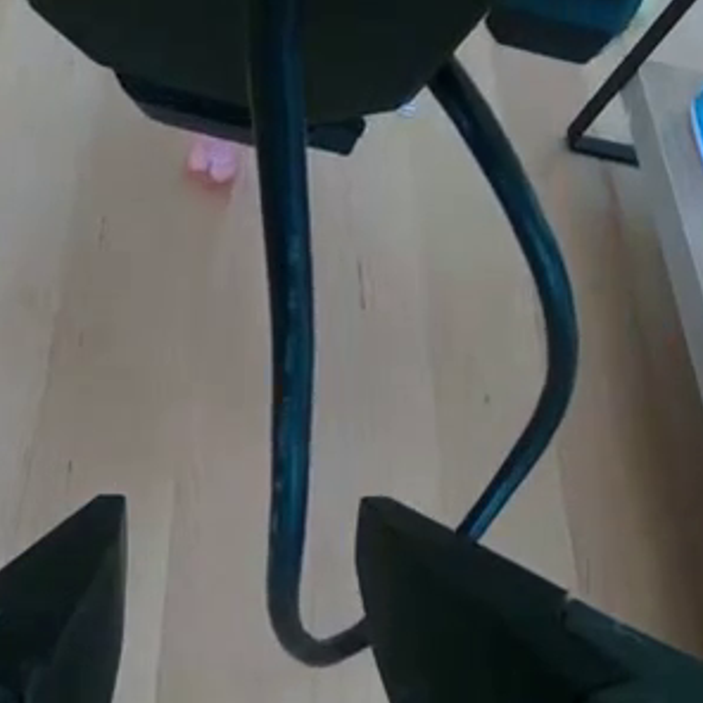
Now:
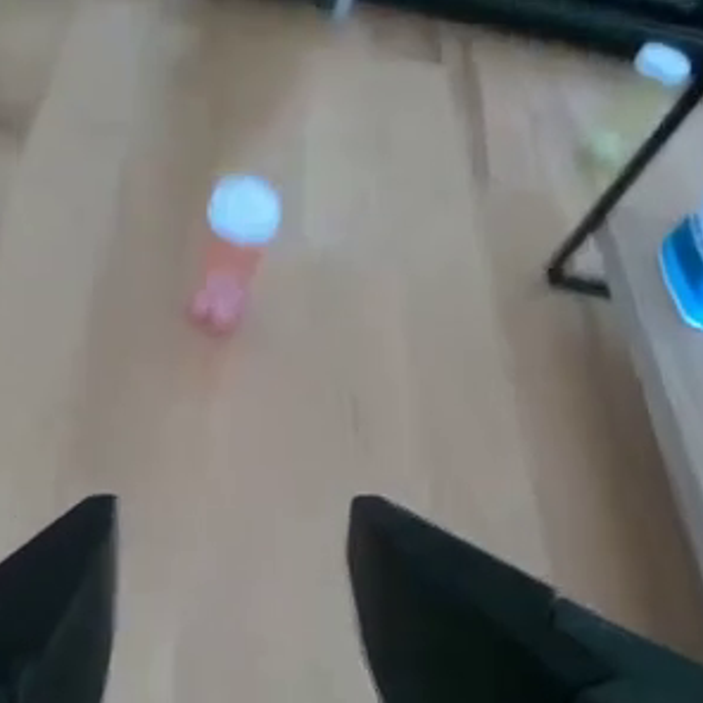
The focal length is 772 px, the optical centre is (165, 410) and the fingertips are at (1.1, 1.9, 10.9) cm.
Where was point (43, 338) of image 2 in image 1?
[30, 196]
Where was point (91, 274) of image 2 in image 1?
[80, 128]
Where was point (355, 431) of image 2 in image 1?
[362, 312]
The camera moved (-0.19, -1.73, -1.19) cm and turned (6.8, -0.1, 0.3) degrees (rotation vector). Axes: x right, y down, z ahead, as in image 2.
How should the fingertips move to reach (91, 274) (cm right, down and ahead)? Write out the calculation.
Same point in image 1: (80, 128)
Lens distortion: small
Without the rotation = (80, 128) rotated by (-6.8, 0.1, -0.3) degrees = (83, 228)
Disparity in y = 228 - 274 = -46 px
Pixels from centre = 228 - 410 = -182 px
Depth = (focal length * move down - pixels from centre * move ahead) / disparity = (772 * (-1.73) - (-182) * (-1.19)) / (-46) = (-1335.56 - 216.58) / (-46) = -1552.14 / (-46) = 33.7 cm
Right of the camera = (x - centre x) * depth / focal length = (91 - 165) * 33.7 / 772 = -3.2 cm
Down from the camera = (y - centre y) * depth / focal length = (274 - 410) * 33.7 / 772 = -5.9 cm
From the fingertips = (right, down, depth) - fingertips = (-3.2, -5.9, 33.7) - (1.1, 1.9, 10.9) = (-4.3, -7.8, 22.8) cm
Between the fingers? no
